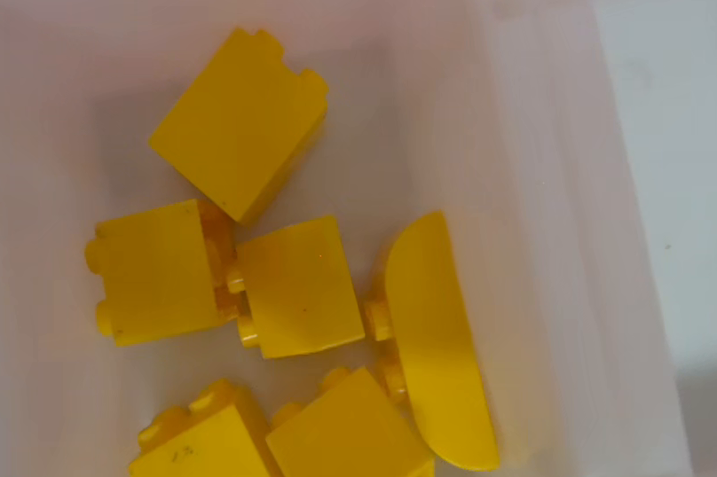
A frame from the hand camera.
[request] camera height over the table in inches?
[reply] It's 7.5 in up.
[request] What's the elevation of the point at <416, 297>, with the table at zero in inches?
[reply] Its height is 1.4 in.
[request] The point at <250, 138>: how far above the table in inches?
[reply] It's 1.3 in up.
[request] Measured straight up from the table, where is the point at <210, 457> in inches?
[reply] It's 1.4 in up.
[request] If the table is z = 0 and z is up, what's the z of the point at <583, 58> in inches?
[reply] Its height is 3.1 in.
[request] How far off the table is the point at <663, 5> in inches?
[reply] It's 0.0 in up.
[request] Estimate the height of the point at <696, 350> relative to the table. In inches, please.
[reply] Its height is 0.0 in.
